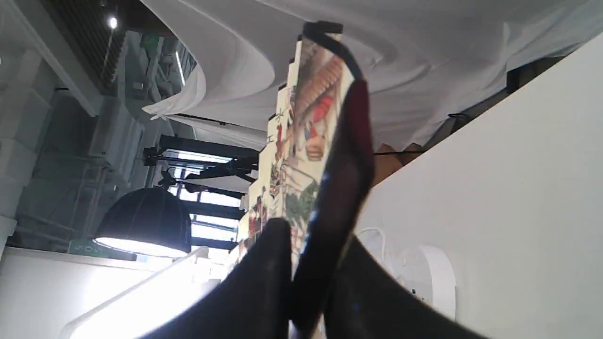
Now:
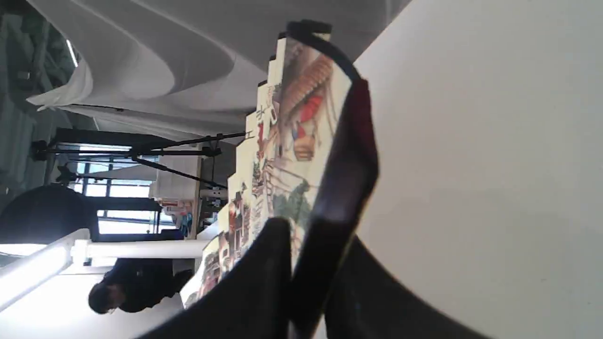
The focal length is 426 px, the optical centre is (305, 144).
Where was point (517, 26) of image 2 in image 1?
out of view
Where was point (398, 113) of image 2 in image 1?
[574, 160]
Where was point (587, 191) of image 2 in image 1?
out of view
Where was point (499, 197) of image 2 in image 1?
out of view
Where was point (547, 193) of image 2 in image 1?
out of view
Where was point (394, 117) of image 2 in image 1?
[567, 163]
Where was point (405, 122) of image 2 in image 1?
[586, 171]
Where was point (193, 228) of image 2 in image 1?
hidden
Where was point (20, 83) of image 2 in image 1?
[135, 93]
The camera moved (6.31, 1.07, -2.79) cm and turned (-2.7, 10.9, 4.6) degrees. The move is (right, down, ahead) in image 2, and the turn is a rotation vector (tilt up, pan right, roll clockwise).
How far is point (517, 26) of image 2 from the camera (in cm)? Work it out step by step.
Same point in image 1: out of view, so can't triangulate
Estimated depth ≈ 29.9 cm
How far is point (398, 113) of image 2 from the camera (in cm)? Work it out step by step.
Same point in image 1: (574, 160)
Lens distortion: small
Without the rotation = (574, 160) rotated by (2.7, -10.9, -4.6) degrees = (471, 123)
Parallax in x = 471 - 398 = 73 px
Pixels from centre = 471 - 305 = 166 px
Depth = (focal length × move right - pixels from centre × move ahead) / parallax = (426 × 6.31 - 166 × (-2.79)) / 73 = (2688.06 - (-463.14)) / 73 = 3151.2 / 73 = 43.2 cm
